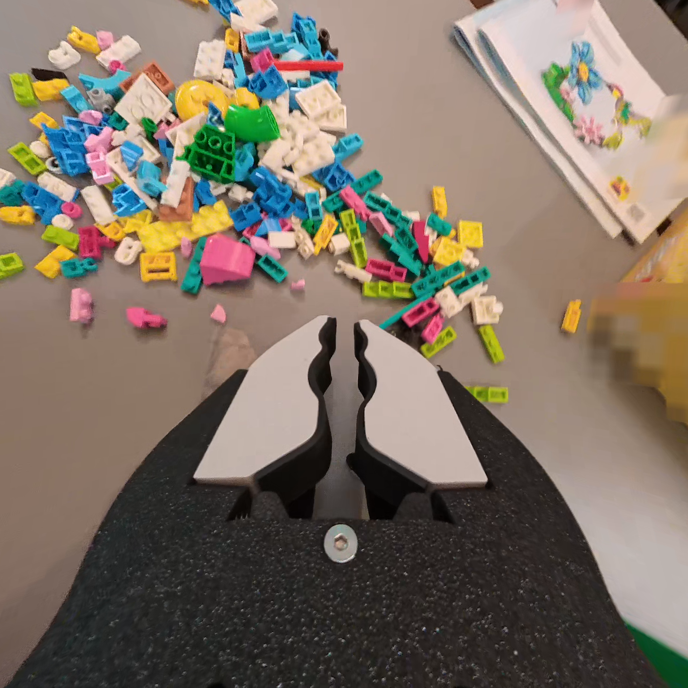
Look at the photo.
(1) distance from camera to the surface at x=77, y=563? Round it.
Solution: 5 inches
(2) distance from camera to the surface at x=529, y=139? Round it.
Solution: 8 inches
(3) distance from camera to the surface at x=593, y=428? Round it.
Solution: 7 inches
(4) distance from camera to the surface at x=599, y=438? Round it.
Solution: 7 inches
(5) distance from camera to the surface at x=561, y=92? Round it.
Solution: 9 inches
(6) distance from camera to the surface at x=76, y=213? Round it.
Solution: 6 inches
